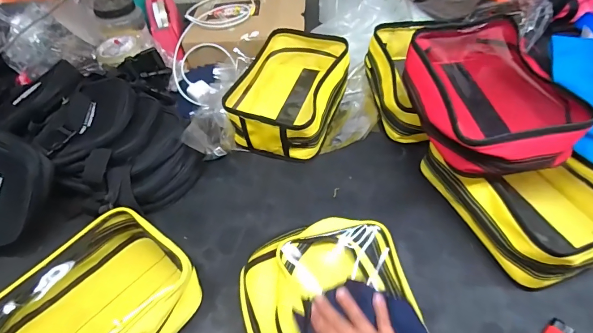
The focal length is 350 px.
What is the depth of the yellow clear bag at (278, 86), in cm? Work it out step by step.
Endpoints: (285, 28), (285, 158)
True span: about 24.3 cm
Apparent span = 158 - 28 = 130 px
Distance = focal length * true span / apparent span = 350 * 24.3 / 130 = 65.4 cm
